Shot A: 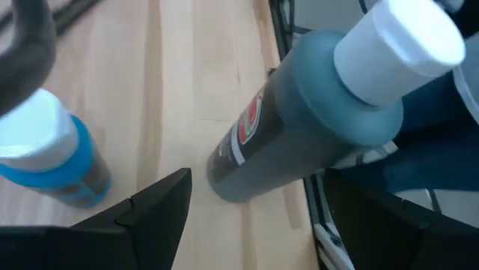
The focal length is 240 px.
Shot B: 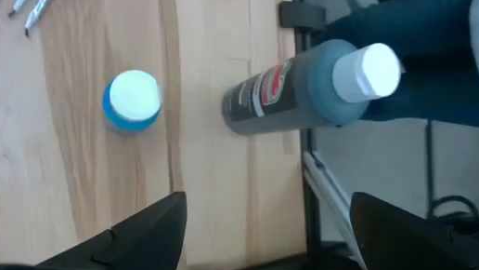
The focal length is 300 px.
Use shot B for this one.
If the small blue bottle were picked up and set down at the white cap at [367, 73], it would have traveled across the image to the right.
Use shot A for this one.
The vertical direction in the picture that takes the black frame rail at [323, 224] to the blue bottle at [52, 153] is up.
